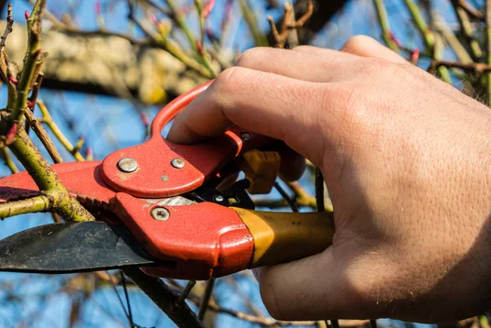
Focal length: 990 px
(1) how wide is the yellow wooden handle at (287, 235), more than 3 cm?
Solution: No.
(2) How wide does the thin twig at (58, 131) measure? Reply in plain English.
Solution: Probably around 0.3 cm.
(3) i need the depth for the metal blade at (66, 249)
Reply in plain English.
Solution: The depth is 37.4 cm.
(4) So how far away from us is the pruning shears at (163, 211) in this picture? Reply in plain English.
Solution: The depth is 40.1 cm.
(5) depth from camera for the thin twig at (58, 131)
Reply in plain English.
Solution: About 50.6 cm.
